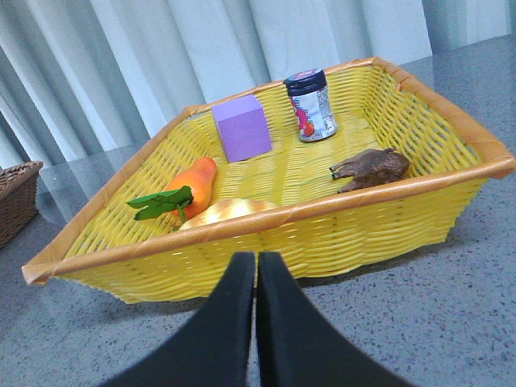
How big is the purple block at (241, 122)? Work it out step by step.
True size ≈ 7.9 cm
Edges: (234, 99), (252, 157)
Size in pixels = sqrt((252 - 234)^2 + (157 - 99)^2) = 61 px
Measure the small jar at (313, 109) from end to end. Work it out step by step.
True size ≈ 8.0 cm
Edges: (302, 72), (322, 138)
Size in pixels = sqrt((322 - 302)^2 + (138 - 72)^2) = 69 px
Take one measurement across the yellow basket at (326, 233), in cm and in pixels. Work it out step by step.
True size ≈ 29.0 cm
Edges: (47, 246), (487, 130)
Size in pixels = sqrt((487 - 47)^2 + (246 - 130)^2) = 455 px
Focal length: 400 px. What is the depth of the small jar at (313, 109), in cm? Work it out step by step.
Depth = focal length * true size / size in pixels = 400 * 8.0 / 69 = 46.4 cm
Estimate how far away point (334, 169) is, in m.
0.361
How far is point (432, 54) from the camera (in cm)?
69.2
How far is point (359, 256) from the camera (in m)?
0.246
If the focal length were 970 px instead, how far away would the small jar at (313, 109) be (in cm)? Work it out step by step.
Depth = focal length * true size / size in pixels = 970 * 8.0 / 69 = 112.5 cm
